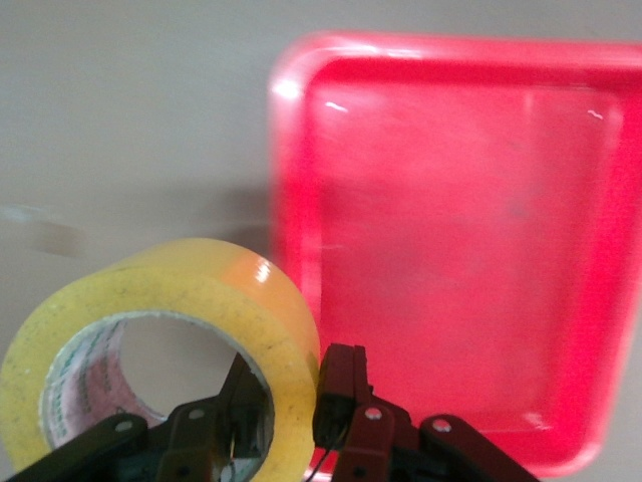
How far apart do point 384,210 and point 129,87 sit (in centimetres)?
19.5

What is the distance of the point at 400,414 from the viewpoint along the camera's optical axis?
0.359ft

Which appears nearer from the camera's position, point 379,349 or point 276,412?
point 276,412

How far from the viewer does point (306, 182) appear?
274 millimetres

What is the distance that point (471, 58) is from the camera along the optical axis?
0.24m

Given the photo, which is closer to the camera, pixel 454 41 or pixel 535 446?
pixel 454 41

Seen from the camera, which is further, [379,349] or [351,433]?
[379,349]

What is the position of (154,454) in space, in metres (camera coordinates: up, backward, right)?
(-0.053, -0.096, -0.042)

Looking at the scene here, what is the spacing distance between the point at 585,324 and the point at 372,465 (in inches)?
12.14

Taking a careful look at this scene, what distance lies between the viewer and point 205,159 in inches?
10.77

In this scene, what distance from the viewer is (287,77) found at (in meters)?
0.24

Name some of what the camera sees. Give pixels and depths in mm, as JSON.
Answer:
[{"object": "tape", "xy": [207, 301], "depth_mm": 115}, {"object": "red tray", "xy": [451, 231], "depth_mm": 296}]

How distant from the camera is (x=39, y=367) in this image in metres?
0.12

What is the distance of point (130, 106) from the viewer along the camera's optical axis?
0.860 feet

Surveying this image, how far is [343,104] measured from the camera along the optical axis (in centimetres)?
26.7

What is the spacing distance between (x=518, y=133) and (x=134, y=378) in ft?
1.16

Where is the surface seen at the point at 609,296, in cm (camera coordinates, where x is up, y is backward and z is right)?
(-4.2, -29.6, 22.0)

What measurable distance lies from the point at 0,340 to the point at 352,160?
0.31m
